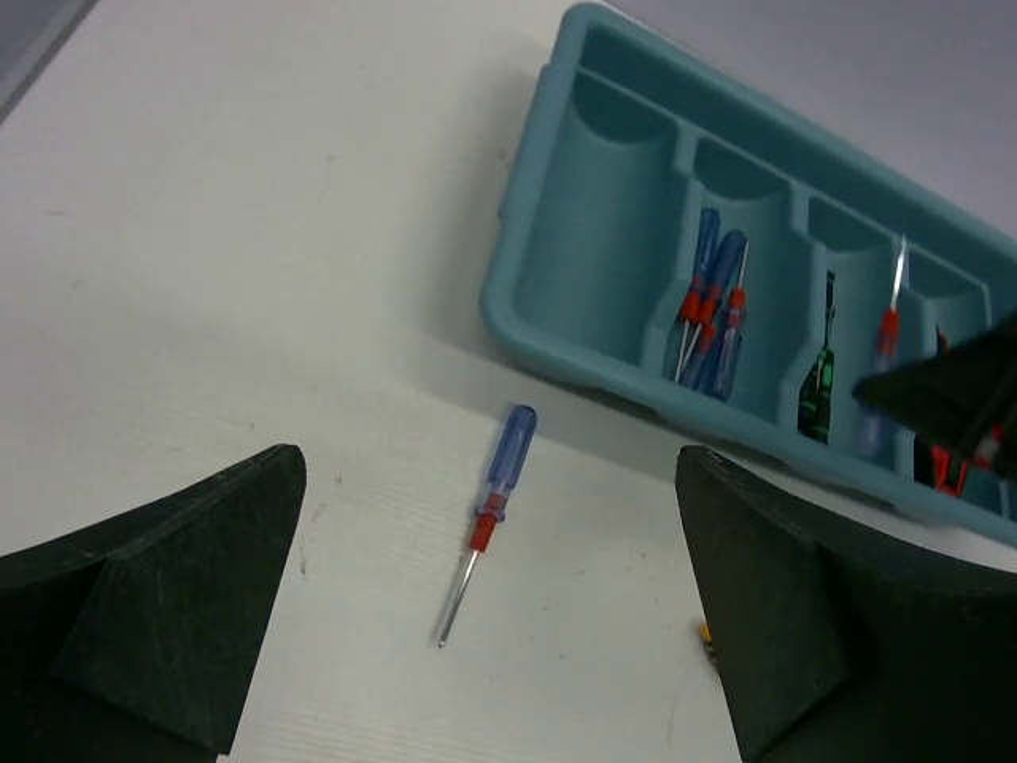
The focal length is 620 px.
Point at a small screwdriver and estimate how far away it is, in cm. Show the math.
Position in the image: (517, 436)
Opposite edges: (444, 644), (527, 405)
Size in pixels = sqrt((527 - 444)^2 + (644 - 405)^2) = 253 px
Physical size ≈ 16.0 cm
Distance = focal length * physical size / size in pixels = 620 * 16.0 / 253 = 39.2 cm
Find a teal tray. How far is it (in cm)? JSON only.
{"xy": [641, 139], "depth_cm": 52.7}
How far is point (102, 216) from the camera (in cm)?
37.7
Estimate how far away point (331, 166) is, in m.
0.441
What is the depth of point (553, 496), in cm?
42.8
